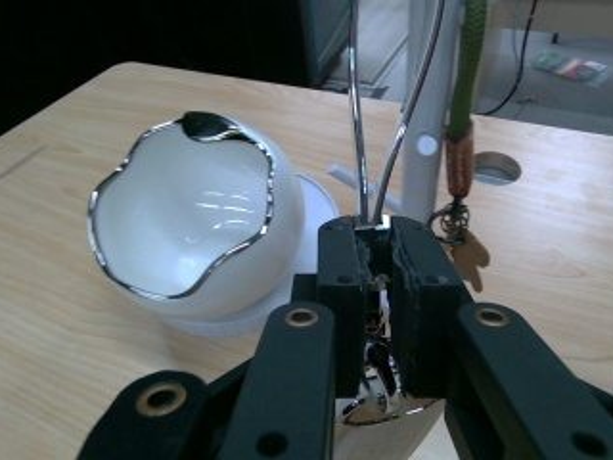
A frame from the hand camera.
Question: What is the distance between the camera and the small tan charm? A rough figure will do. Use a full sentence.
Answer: The image puts the small tan charm at a depth of 24 centimeters.

